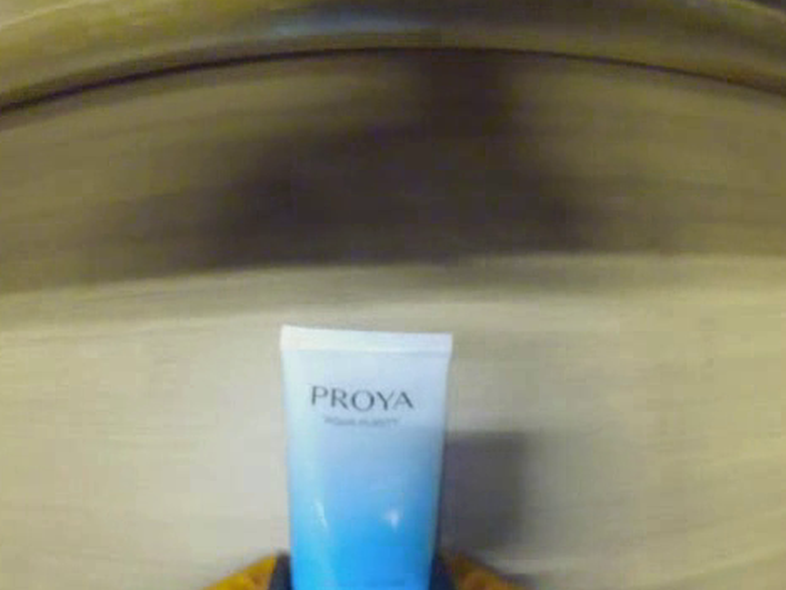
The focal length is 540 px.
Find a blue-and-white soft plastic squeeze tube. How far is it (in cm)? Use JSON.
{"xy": [363, 496], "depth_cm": 10.6}
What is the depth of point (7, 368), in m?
0.144
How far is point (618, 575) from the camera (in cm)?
12.9
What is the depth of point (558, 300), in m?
0.144
